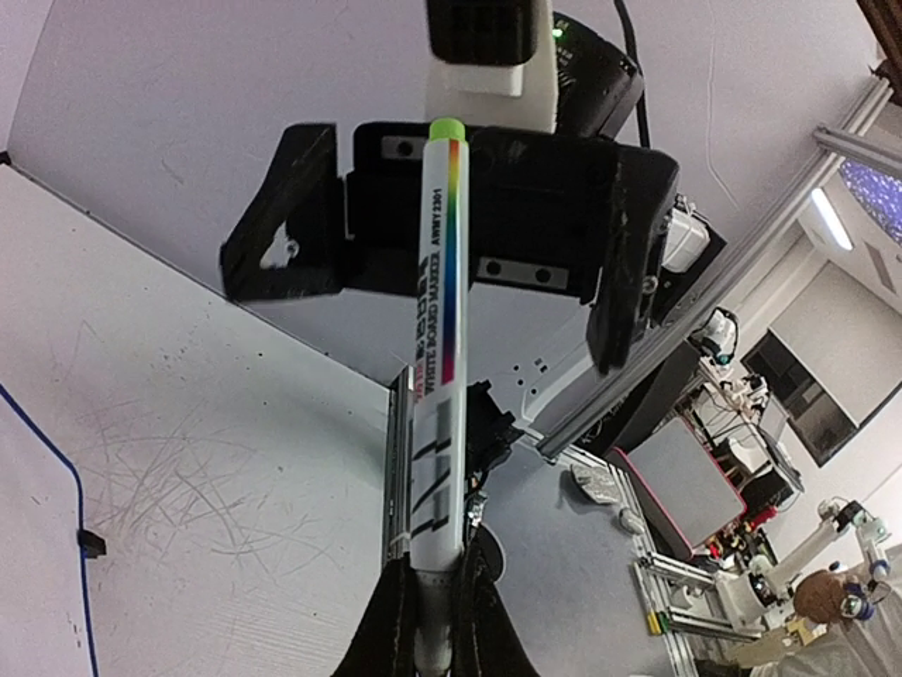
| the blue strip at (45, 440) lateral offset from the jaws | left by 283 millimetres |
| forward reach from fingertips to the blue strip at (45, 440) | 135 millimetres |
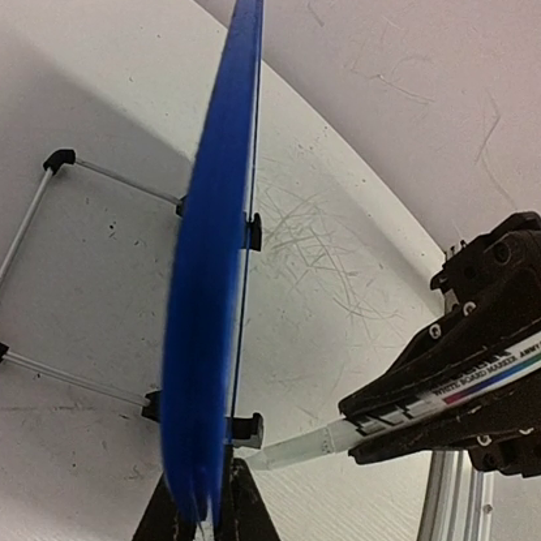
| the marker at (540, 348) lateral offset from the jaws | right by 102 millimetres |
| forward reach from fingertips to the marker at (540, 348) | 23 millimetres |
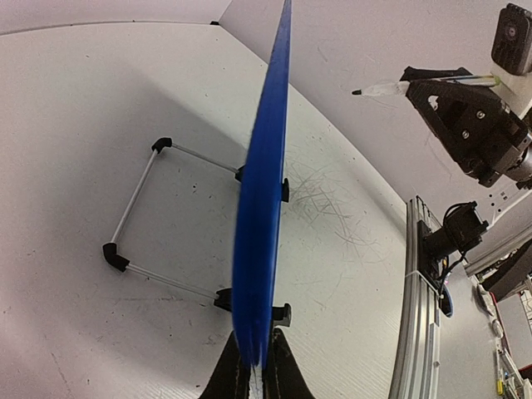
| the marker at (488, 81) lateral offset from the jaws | right by 184 millimetres |
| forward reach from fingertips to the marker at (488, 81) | 125 millimetres |
